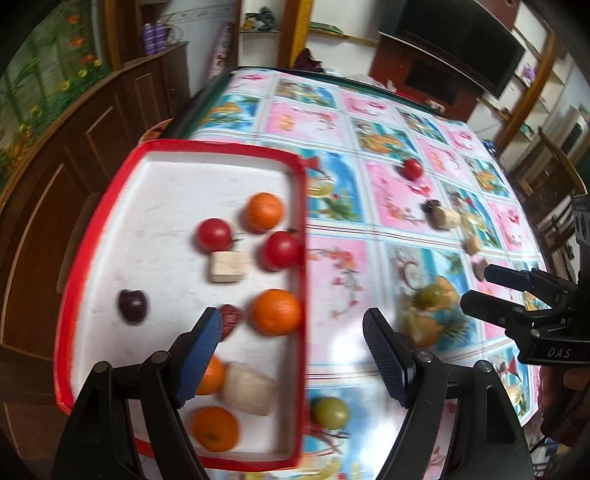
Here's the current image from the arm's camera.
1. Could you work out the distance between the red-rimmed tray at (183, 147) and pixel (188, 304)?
Approx. 0.179 meters.
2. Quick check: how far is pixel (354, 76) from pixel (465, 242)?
Approx. 1.487 meters.
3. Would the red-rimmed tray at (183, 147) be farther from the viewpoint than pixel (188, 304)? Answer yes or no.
Yes.
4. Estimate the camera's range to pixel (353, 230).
Approx. 0.238 meters.
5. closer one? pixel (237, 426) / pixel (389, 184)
Pixel (237, 426).
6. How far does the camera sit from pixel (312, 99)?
Approx. 0.393 meters.
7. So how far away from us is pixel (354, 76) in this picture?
Approx. 1.175 meters.
